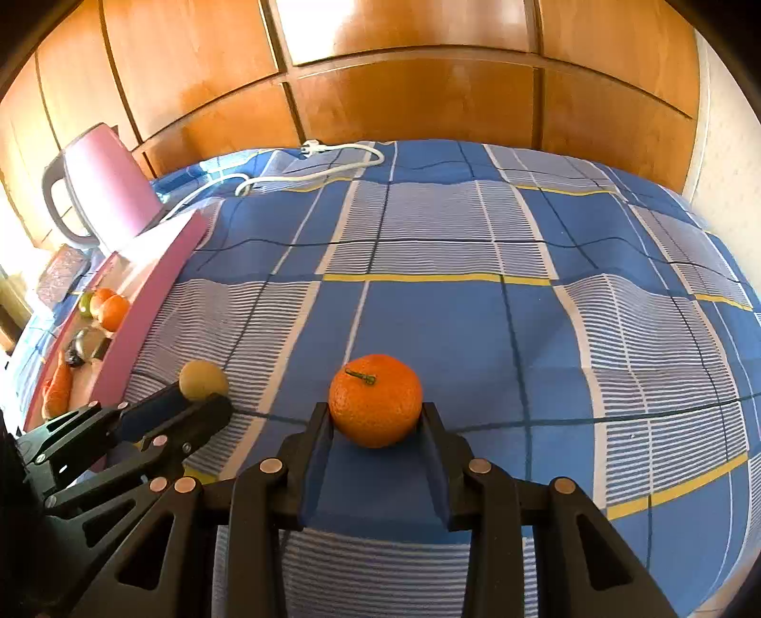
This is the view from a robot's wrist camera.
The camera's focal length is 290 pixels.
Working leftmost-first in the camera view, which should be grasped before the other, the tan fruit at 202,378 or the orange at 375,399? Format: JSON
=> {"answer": "the tan fruit"}
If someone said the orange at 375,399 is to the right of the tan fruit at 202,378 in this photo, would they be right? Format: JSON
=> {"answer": "yes"}
